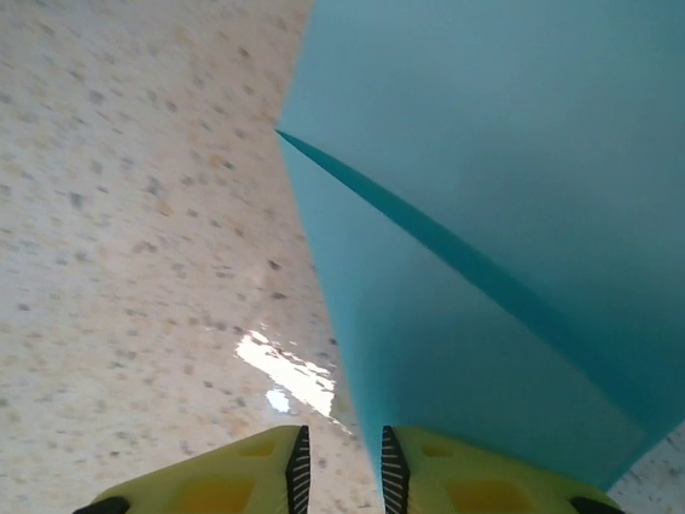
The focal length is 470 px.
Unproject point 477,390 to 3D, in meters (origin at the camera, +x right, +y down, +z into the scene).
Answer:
(0.025, 0.025, 0.088)

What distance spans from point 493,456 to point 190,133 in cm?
9.9

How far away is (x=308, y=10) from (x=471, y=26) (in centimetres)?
3.7

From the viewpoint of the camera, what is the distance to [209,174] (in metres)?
0.12

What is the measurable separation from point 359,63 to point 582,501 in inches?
3.52

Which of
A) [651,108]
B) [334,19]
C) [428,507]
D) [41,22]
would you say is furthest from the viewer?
[41,22]

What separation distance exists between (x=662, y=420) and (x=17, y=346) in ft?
0.56

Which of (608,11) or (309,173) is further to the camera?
(309,173)

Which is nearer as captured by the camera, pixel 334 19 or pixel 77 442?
pixel 334 19

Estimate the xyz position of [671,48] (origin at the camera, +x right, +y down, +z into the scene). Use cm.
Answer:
(5.4, -3.4, 7.9)

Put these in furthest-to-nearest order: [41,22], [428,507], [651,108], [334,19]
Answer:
[41,22], [334,19], [651,108], [428,507]

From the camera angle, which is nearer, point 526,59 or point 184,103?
point 526,59

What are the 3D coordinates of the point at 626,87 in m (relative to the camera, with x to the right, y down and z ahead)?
(0.049, -0.029, 0.082)

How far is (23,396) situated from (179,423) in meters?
0.06

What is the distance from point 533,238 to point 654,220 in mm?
19

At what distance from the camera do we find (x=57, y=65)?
13.0cm

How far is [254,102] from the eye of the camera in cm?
11.3

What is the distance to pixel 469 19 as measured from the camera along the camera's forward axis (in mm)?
93

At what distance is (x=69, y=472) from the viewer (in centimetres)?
14.3

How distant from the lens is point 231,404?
0.12m

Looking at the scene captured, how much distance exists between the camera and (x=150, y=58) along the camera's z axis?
12.1 centimetres

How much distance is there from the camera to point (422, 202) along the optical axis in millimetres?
97

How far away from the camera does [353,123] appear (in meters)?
0.10
